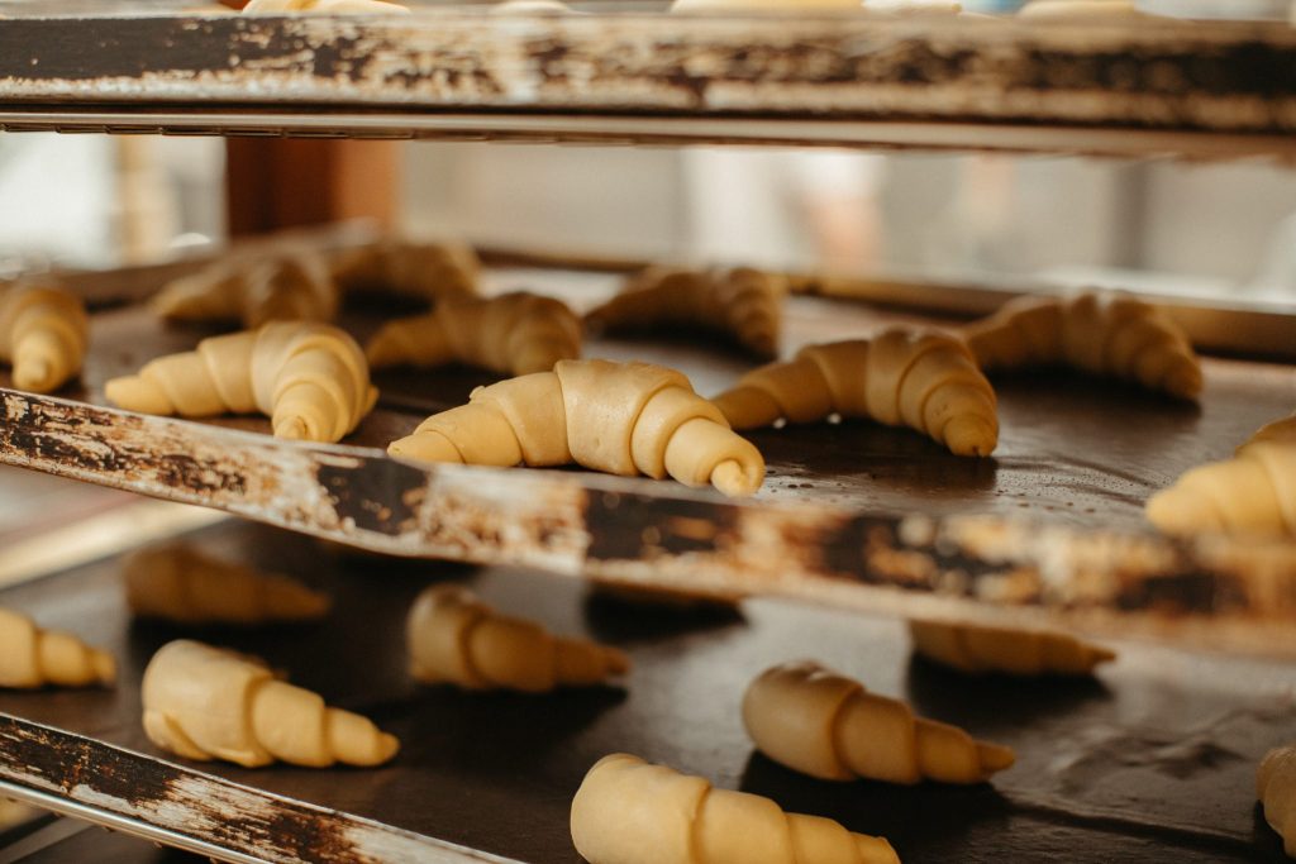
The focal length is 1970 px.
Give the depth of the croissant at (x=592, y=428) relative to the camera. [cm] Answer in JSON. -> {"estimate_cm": 72.9}
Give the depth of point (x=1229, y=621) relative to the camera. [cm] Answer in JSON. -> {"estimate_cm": 59.4}
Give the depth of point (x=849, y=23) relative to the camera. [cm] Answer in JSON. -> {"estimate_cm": 61.5}
